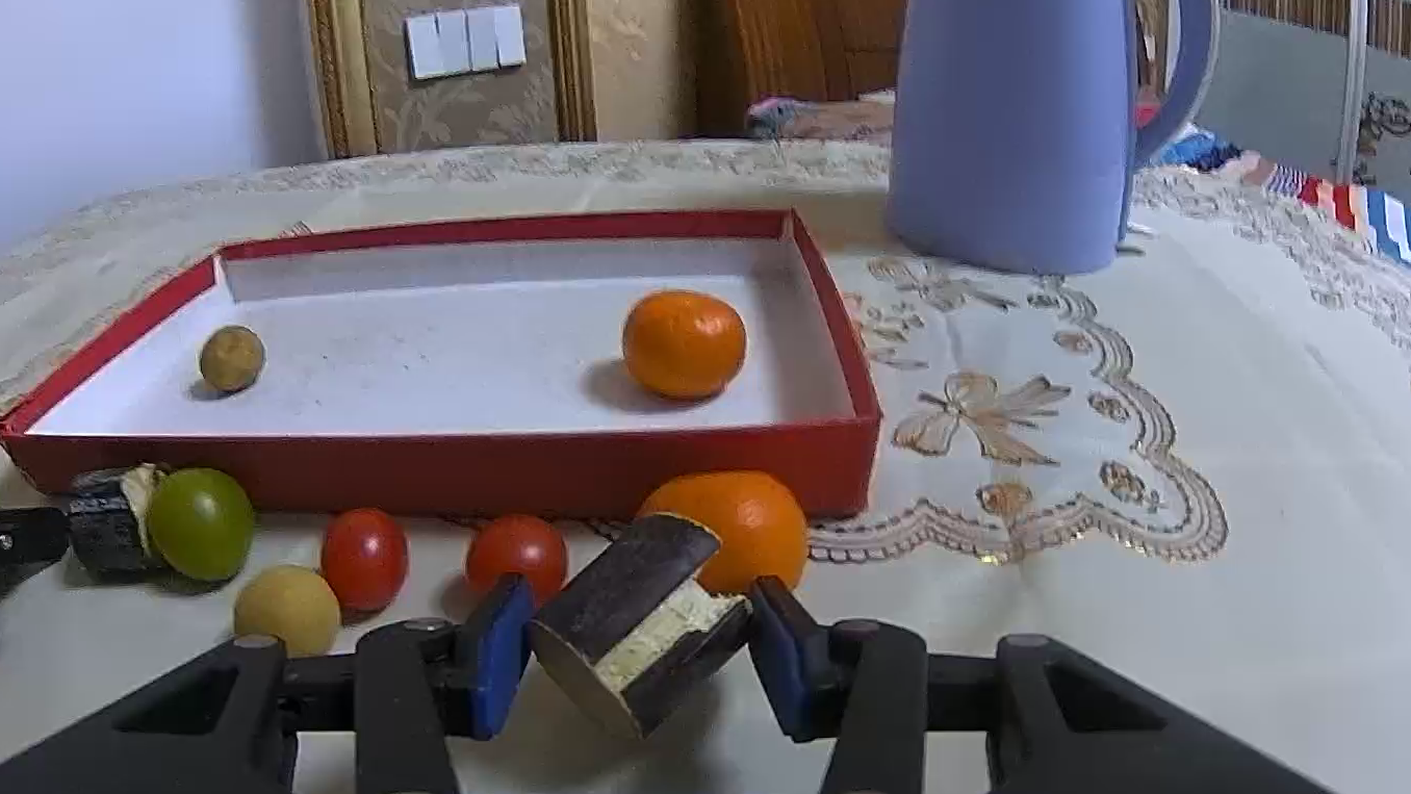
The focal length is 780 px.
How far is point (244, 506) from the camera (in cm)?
21.3
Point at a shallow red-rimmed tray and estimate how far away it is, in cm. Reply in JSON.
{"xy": [443, 368], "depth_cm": 31.7}
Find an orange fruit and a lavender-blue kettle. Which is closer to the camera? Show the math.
Orange fruit: pixel (681, 340), depth ≈ 26.7 cm
Lavender-blue kettle: pixel (1016, 143), depth ≈ 36.3 cm
Depths: 26.7 < 36.3
Closer: orange fruit
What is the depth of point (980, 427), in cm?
25.7
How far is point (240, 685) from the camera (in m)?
0.075
